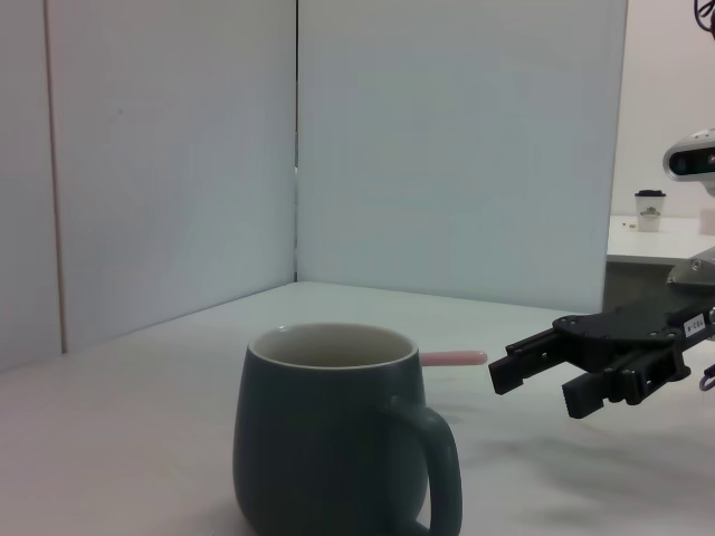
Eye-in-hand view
<question>Figure out whether the surface at (x=64, y=281) or the surface at (x=552, y=67) is nearer the camera.
(A) the surface at (x=552, y=67)
(B) the surface at (x=64, y=281)</question>
<answer>B</answer>
<question>Please compare the surface at (x=30, y=472) and the surface at (x=479, y=105) and say which is nearer to the camera.
(A) the surface at (x=479, y=105)
(B) the surface at (x=30, y=472)</question>
<answer>B</answer>
<question>Tell me the distance between the camera and the surface at (x=159, y=372).
(A) 112 cm
(B) 56 cm</question>
<answer>B</answer>
<question>Compare the depth of the surface at (x=400, y=50) and the surface at (x=492, y=480). Which is farther?
(A) the surface at (x=492, y=480)
(B) the surface at (x=400, y=50)</question>
<answer>B</answer>
<question>How far is the surface at (x=492, y=480) from the surface at (x=64, y=281)?
(A) 69 cm
(B) 23 cm
(C) 40 cm</question>
<answer>C</answer>
